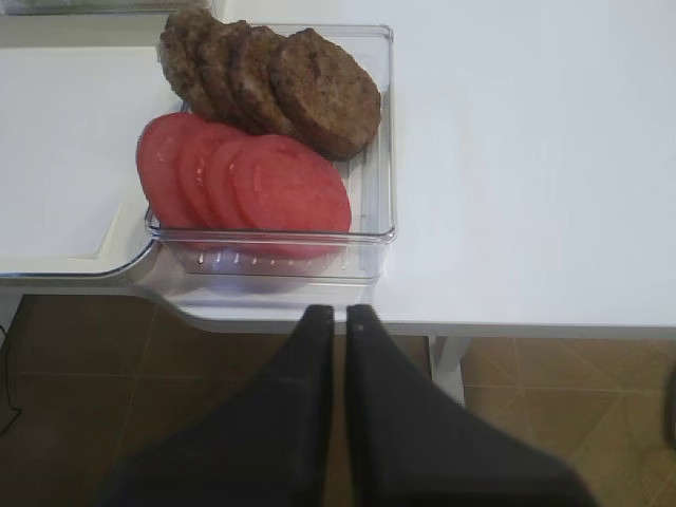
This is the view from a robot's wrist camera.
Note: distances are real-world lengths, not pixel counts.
The vector from point 562,128 to point 61,43 has a length of forty-one centimetres.
Seen from the camera, of point 485,371 and point 562,128 the further one is point 485,371.
The range from the camera to point 61,43 is forty-four centimetres.
A string stretched from point 58,480 to point 208,358 would measure thirty-seven centimetres.
